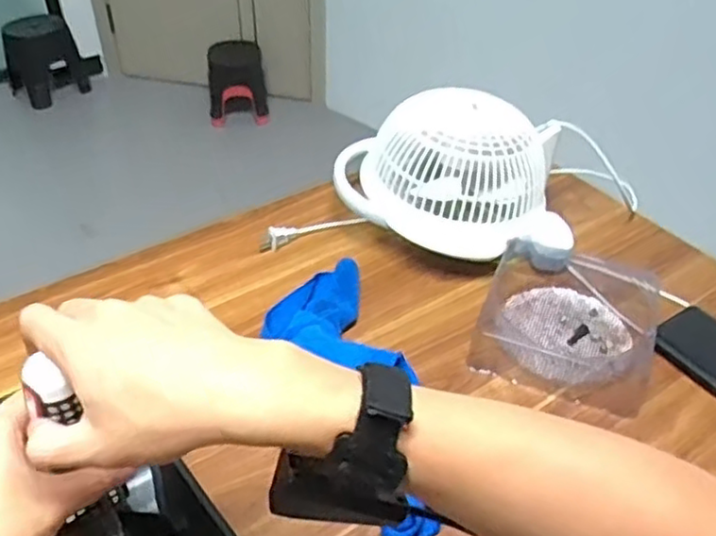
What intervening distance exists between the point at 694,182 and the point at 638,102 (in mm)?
158

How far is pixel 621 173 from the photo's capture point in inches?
47.69

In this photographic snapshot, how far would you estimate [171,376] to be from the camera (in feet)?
1.06

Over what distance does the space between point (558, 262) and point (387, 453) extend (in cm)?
52.9

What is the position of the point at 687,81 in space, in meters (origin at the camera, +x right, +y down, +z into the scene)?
(0.458, -0.260, 0.956)

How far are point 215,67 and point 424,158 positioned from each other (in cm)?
218.1

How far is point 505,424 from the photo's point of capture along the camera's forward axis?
328mm

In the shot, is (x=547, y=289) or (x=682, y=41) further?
(x=682, y=41)

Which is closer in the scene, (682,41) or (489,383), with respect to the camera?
(489,383)

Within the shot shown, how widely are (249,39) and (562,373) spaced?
7.826ft

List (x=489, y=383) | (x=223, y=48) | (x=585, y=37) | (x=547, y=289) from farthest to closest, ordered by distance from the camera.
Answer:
1. (x=223, y=48)
2. (x=585, y=37)
3. (x=547, y=289)
4. (x=489, y=383)

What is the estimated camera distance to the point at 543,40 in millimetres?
1426

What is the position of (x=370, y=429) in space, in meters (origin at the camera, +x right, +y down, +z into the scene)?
(0.006, 0.073, 0.311)

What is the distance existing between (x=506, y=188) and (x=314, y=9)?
2115 mm

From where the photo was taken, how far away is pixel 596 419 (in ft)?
2.10

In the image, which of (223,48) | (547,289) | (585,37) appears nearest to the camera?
(547,289)

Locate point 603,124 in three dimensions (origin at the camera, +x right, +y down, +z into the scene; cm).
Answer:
(44.2, -26.0, 124.0)

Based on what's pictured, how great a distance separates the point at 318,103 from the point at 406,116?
209.9 centimetres

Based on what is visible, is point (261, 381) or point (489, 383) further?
point (489, 383)

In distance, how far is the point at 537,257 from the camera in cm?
80.1

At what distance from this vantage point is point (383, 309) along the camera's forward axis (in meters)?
0.74

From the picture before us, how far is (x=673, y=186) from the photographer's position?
111.5 cm

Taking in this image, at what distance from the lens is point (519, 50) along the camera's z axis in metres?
1.57
